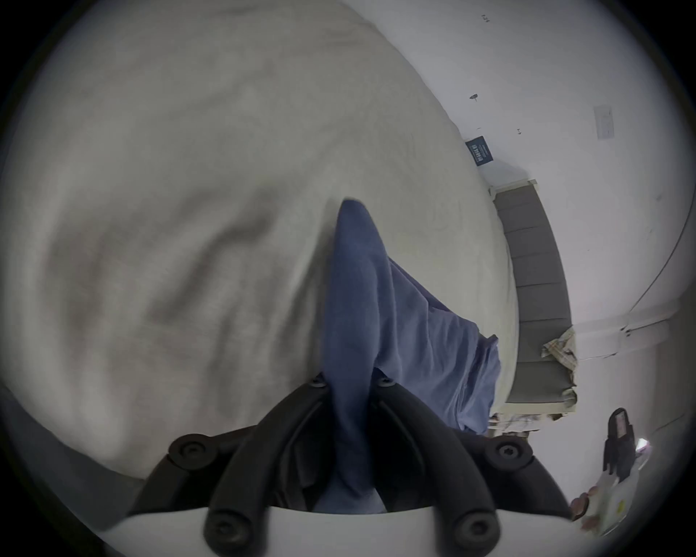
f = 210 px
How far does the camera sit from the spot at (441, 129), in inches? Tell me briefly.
The spot at (441, 129) sits 16.5 in from the camera.

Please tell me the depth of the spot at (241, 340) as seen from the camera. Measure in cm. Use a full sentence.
Measured from the camera, the spot at (241, 340) is 8.6 cm away.

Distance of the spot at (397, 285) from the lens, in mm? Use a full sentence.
From where the picture was taken, the spot at (397, 285) is about 151 mm away.

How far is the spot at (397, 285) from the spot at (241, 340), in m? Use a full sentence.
Between the spot at (397, 285) and the spot at (241, 340), the distance is 0.110 m.

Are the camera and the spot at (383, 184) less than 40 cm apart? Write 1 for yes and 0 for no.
1

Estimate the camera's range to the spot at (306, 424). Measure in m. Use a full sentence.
In this image, the depth of the spot at (306, 424) is roughly 0.063 m.

